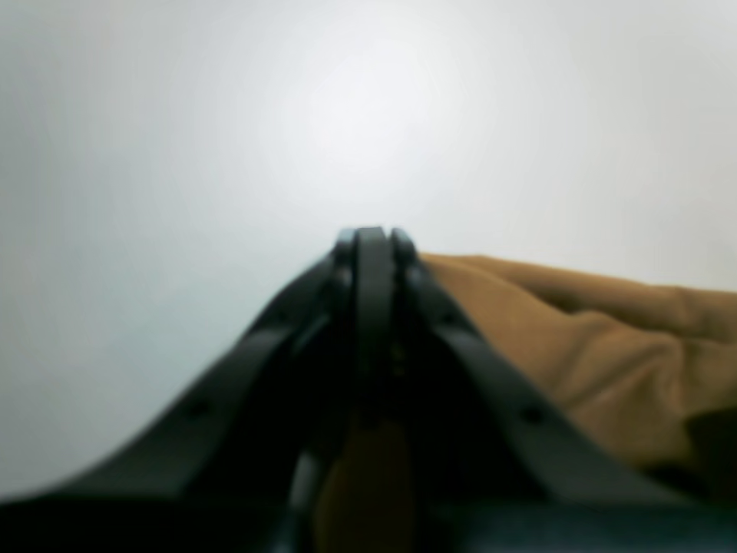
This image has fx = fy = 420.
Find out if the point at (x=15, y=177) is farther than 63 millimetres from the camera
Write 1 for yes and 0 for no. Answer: 1
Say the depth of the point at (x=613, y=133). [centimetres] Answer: ~13.9 centimetres.
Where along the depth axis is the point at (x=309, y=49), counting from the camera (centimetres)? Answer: ~11.8 centimetres.
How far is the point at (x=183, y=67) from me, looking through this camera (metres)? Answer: ~0.110 metres.
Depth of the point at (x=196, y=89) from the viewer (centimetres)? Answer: ~11.0 centimetres.
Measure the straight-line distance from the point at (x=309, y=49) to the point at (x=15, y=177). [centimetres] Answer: ~8.1 centimetres.
